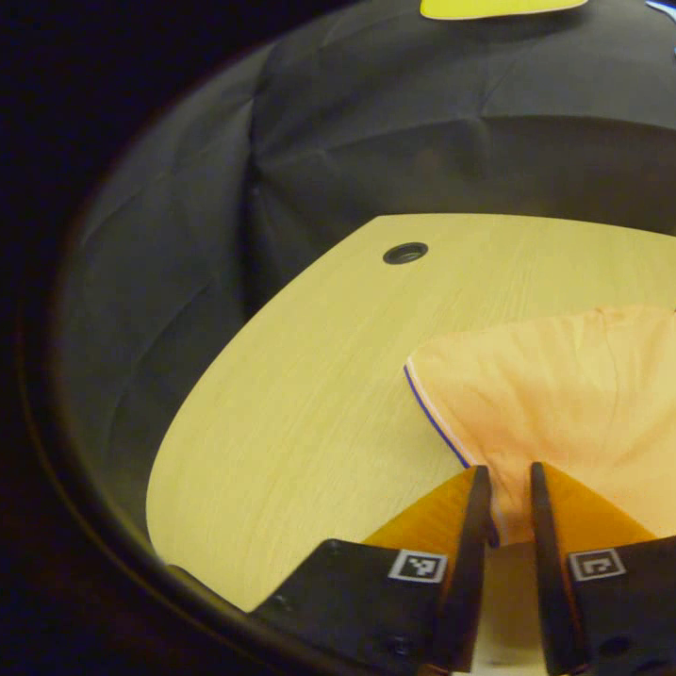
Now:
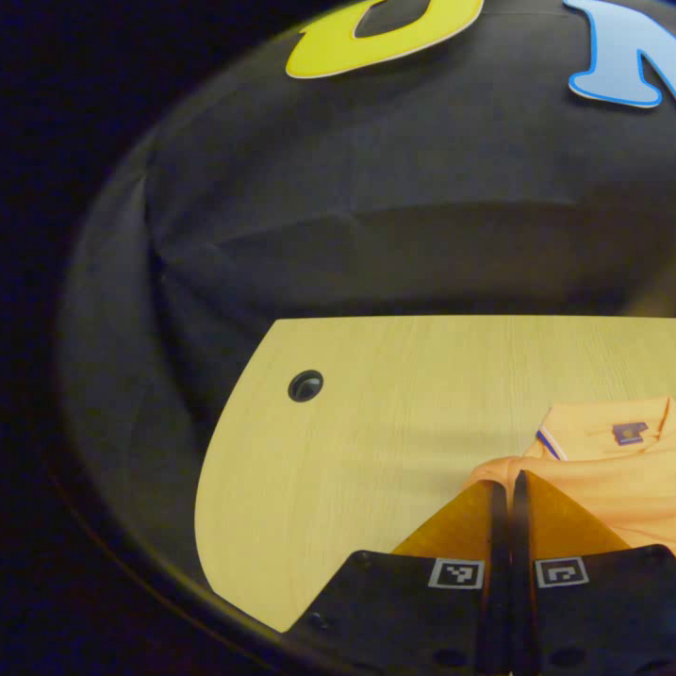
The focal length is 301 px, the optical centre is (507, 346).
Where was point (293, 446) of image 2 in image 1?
[364, 300]
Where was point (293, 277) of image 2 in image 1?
[407, 174]
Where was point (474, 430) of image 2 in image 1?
[605, 300]
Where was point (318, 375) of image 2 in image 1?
[421, 247]
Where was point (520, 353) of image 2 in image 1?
[647, 256]
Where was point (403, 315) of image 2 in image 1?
[518, 220]
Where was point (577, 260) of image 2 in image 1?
out of view
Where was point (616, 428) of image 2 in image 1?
out of view
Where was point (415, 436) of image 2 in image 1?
[531, 296]
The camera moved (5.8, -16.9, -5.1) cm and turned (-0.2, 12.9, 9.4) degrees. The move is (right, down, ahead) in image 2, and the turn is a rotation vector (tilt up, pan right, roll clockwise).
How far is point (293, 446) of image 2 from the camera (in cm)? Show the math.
Match in image 1: (364, 300)
Lens distortion: too large to triangulate
Estimated depth: about 29.4 cm
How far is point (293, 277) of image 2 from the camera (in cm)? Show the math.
Match in image 1: (407, 174)
Lens distortion: too large to triangulate
Estimated depth: about 42.9 cm
